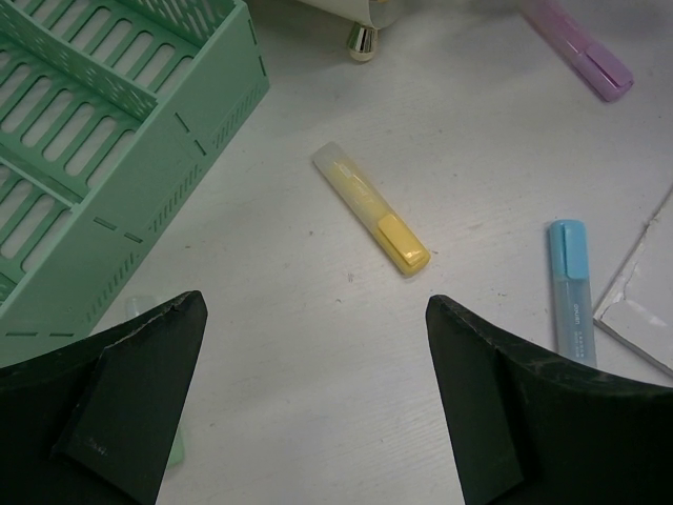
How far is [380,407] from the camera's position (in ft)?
0.943

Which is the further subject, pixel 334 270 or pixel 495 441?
pixel 334 270

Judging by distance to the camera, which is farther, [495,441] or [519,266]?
[519,266]

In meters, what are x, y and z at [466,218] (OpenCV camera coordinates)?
(0.105, -0.029, 0.313)

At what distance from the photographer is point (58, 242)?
227 mm

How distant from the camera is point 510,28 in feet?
1.137

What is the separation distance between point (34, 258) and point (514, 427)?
0.355 meters

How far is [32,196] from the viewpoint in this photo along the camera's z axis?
1.066 feet

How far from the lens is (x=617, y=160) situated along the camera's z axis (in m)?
0.319

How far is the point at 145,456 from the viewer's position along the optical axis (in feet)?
0.343

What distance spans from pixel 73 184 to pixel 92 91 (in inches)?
3.26

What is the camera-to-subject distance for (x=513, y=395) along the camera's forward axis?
7.9cm

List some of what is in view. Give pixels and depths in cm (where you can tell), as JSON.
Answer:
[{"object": "yellow highlighter", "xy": [371, 223], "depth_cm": 30.3}, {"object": "green marker", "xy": [175, 446]}, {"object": "green slotted file rack", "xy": [95, 137], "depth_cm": 33.5}]

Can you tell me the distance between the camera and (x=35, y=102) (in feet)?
1.125

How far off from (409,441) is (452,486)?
0.040m

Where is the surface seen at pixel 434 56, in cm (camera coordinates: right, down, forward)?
(8.9, -16.8, 34.3)

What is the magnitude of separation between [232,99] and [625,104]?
0.310 m

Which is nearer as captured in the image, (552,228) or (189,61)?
(552,228)
